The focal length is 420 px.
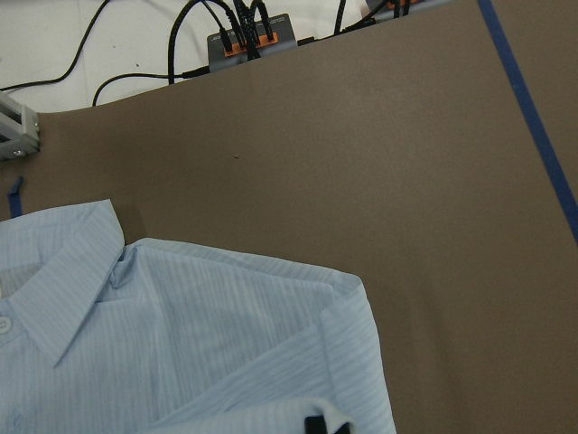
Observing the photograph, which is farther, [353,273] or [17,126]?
[17,126]

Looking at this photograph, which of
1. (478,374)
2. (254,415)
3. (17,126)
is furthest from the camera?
(17,126)

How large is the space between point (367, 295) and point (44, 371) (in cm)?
23.6

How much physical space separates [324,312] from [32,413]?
22.0cm

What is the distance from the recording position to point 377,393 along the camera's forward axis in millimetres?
250

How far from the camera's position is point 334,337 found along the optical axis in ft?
0.860

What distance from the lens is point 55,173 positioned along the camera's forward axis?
0.340m

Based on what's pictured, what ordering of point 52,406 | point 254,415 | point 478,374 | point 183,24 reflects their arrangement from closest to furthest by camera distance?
point 254,415, point 478,374, point 52,406, point 183,24

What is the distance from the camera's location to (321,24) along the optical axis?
447mm

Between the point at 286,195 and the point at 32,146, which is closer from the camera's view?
the point at 286,195

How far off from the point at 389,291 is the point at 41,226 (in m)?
0.270

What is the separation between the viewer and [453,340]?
10.53 inches

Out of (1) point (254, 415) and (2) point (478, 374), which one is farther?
(2) point (478, 374)

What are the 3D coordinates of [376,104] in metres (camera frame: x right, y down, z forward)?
(0.065, -0.085, 0.318)

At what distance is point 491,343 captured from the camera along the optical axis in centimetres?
26.4

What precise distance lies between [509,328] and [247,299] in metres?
0.171

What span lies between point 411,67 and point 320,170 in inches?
4.25

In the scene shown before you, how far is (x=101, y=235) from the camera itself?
0.308 meters

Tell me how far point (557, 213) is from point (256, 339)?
0.718ft

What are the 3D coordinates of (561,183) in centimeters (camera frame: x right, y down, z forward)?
(18.5, -2.2, 28.4)

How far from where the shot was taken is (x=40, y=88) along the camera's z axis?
0.498 m

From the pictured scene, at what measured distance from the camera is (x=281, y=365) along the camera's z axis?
27.6cm

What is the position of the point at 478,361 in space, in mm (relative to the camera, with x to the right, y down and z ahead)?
(118, 91, 262)
